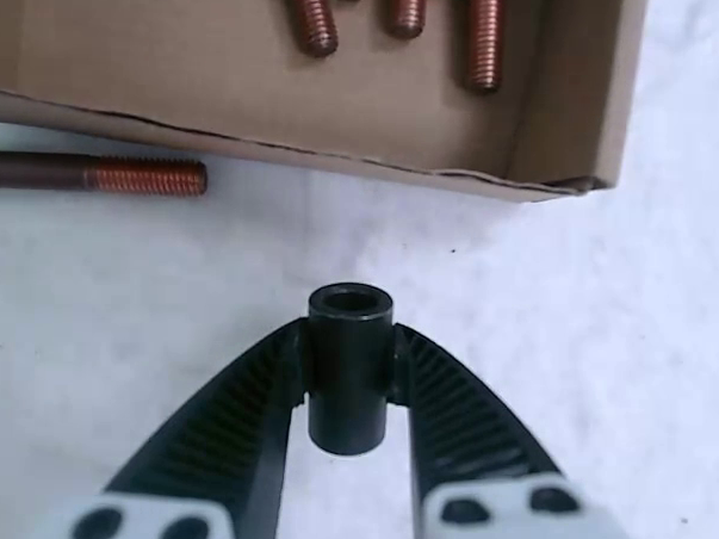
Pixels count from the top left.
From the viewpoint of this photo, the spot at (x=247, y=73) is 15.2 cm away.
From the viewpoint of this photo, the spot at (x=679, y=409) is 15.8 cm away.
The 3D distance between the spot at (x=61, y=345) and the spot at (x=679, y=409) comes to 17.8 cm.
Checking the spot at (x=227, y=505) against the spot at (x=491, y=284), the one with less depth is the spot at (x=227, y=505).
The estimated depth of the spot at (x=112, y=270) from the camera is 15.0 cm.
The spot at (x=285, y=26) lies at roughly 15.1 cm from the camera.
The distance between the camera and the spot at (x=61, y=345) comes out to 15.0 cm.
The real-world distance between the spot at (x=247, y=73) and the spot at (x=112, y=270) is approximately 6.6 cm.
